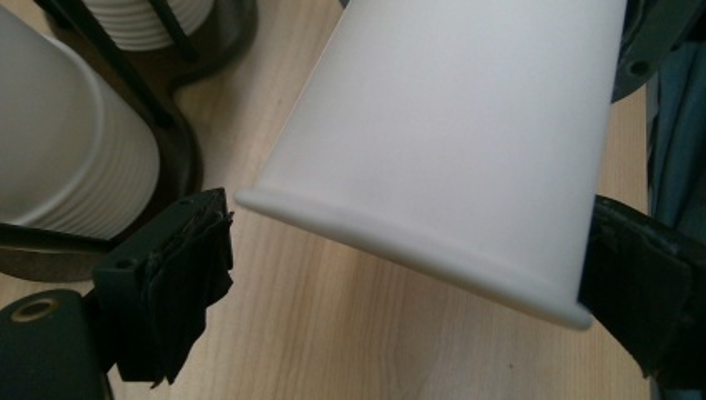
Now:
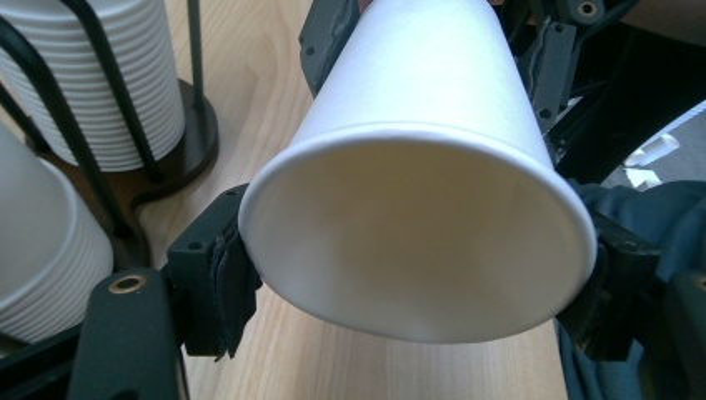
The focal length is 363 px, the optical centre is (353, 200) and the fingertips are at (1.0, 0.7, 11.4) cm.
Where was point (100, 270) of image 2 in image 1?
[145, 167]
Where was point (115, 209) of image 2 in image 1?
[149, 97]
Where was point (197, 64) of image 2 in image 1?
out of view
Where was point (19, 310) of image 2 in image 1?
[67, 212]
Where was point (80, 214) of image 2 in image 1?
[109, 106]
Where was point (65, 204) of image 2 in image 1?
[89, 95]
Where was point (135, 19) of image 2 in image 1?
out of view
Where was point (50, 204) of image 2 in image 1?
[71, 97]
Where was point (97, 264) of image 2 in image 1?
[140, 160]
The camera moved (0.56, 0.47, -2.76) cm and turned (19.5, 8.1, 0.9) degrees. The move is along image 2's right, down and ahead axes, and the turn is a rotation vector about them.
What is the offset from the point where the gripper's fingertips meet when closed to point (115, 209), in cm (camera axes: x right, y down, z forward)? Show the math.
Same point in image 1: (149, 97)
Lens distortion: small
Corrected for the turn = (149, 97) rotated by (-19.5, -8.1, -0.9) degrees = (84, 224)
Shift in x = 84 - 115 = -31 px
Pixels from centre = 84 - 353 = -269 px
Depth = (focal length * move right - pixels from centre * move ahead) / shift = (363 * 0.56 - (-269) * (-2.76)) / (-31) = (203.28 - 742.44) / (-31) = -539.16 / (-31) = 17.4 cm
Right of the camera = (x - centre x) * depth / focal length = (115 - 353) * 17.4 / 363 = -11.4 cm
Down from the camera = (y - centre y) * depth / focal length = (209 - 200) * 17.4 / 363 = 0.4 cm
From the fingertips = (right, down, depth) - fingertips = (-11.4, 0.4, 17.4) - (1.0, 0.7, 11.4) = (-12.4, -0.3, 6.0) cm
Would the fingertips close on that exact spot? no
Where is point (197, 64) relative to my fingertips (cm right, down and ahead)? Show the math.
Same point in image 1: out of view, so can't triangulate
Estimated depth: about 22.4 cm
Right of the camera = (x - centre x) * depth / focal length = (197 - 353) * 22.4 / 363 = -9.6 cm
Down from the camera = (y - centre y) * depth / focal length = (64 - 200) * 22.4 / 363 = -8.4 cm
From the fingertips = (right, down, depth) - fingertips = (-9.6, -8.4, 22.4) - (1.0, 0.7, 11.4) = (-10.6, -9.1, 11.0) cm
Would the fingertips close on that exact spot? no
